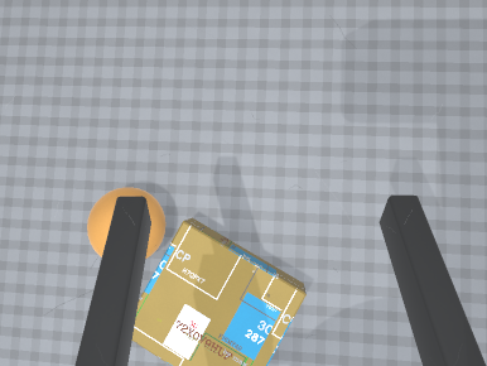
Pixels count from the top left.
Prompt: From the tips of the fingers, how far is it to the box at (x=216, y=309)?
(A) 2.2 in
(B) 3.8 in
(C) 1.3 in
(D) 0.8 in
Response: (B) 3.8 in

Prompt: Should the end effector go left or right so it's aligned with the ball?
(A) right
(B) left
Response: (B) left

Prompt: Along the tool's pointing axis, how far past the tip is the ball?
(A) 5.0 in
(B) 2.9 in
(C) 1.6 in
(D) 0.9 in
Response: (C) 1.6 in

